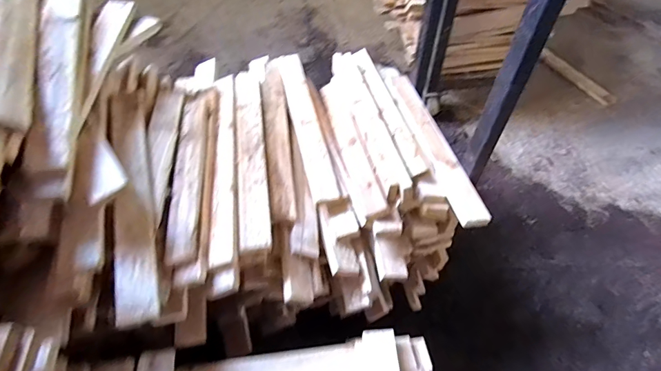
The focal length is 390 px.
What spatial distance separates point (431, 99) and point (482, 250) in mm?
649

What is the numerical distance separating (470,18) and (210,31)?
54.18 inches

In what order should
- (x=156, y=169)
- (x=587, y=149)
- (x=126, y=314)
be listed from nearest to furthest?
(x=126, y=314), (x=156, y=169), (x=587, y=149)

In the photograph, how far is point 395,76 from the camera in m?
1.054

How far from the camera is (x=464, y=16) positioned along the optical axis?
1332 millimetres

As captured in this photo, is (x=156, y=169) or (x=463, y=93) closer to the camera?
(x=156, y=169)

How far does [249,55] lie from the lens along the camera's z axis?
197.4 cm

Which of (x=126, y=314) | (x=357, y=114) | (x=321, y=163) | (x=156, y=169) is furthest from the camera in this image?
(x=357, y=114)

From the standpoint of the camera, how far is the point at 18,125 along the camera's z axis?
51.2 cm

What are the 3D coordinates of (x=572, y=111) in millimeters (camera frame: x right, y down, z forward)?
(1053, -323, 1678)

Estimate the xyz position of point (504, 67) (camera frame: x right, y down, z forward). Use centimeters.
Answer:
(27.4, -18.6, 60.7)

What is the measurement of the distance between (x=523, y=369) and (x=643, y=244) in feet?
2.110

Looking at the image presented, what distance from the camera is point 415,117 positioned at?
925 mm

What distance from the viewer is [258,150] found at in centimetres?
79.1

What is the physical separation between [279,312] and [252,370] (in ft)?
0.786

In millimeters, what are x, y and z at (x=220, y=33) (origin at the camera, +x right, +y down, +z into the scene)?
(-594, -821, 2081)

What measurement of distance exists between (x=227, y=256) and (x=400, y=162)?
0.369m

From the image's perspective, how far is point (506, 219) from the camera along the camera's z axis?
1286 millimetres

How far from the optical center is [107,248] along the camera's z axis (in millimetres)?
581

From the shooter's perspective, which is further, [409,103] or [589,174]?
[589,174]

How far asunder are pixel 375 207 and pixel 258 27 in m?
1.716

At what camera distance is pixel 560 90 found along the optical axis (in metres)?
1.758
